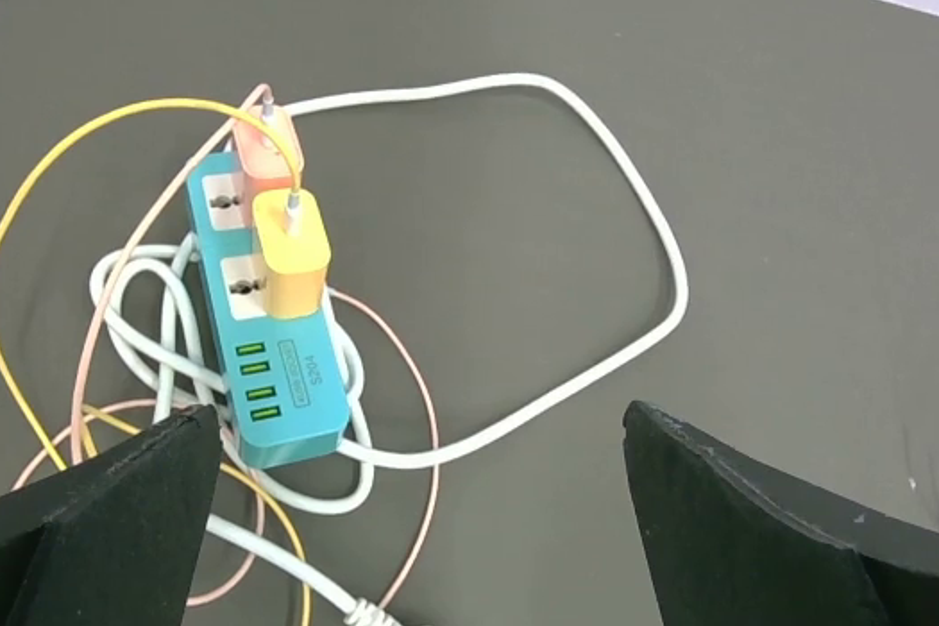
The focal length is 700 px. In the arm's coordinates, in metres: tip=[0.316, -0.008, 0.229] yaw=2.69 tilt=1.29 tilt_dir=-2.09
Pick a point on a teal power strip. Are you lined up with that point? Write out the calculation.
Teal power strip: pixel (276, 363)
Going straight down, the gripper lands at: (337, 541)
Error right in the picture ≈ -0.035 m
Error up in the picture ≈ 0.069 m
Picture right, in the arm's axes = (cos(yaw), sin(yaw)) = (cos(2.69), sin(2.69)) = (-0.900, 0.436)
Picture up, in the arm's axes = (-sin(yaw), cos(yaw)) = (-0.436, -0.900)
Move = error right × picture right + error up × picture up = -0.035 × (-0.900, 0.436) + 0.069 × (-0.436, -0.900) = (0.001, -0.077) m
Goal = tip + move = (0.316, -0.008) + (0.001, -0.077) = (0.317, -0.085) m
Distance to move = √(0.001² + (-0.077)²) = 0.077 m
Lined up (within 0.02 m)? 0.077 ≥ 0.02, so no
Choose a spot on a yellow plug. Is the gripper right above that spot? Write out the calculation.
Yellow plug: pixel (296, 256)
Going straight down, the gripper lands at: (337, 541)
Error right in the picture ≈ -0.030 m
Error up in the picture ≈ 0.102 m
Picture right, in the arm's axes = (cos(yaw), sin(yaw)) = (cos(2.69), sin(2.69)) = (-0.900, 0.436)
Picture up, in the arm's axes = (-sin(yaw), cos(yaw)) = (-0.436, -0.900)
Move = error right × picture right + error up × picture up = -0.030 × (-0.900, 0.436) + 0.102 × (-0.436, -0.900) = (-0.017, -0.105) m
Goal = tip + move = (0.316, -0.008) + (-0.017, -0.105) = (0.299, -0.113) m
Distance to move = √((-0.017)² + (-0.105)²) = 0.106 m
Lined up (within 0.02 m)? 0.106 ≥ 0.02, so no
